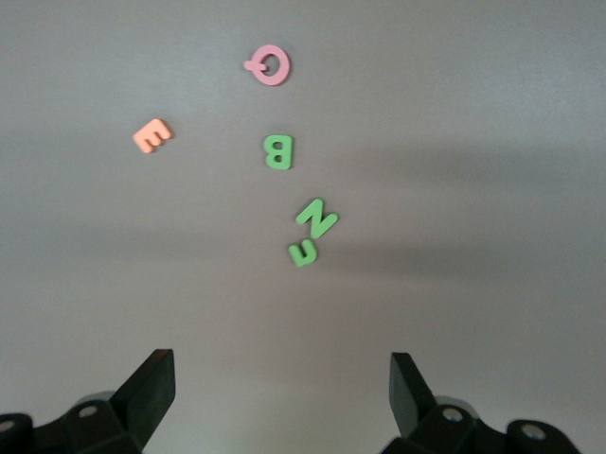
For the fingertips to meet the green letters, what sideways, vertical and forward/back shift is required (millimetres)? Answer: right 18 mm / up 58 mm / forward 198 mm
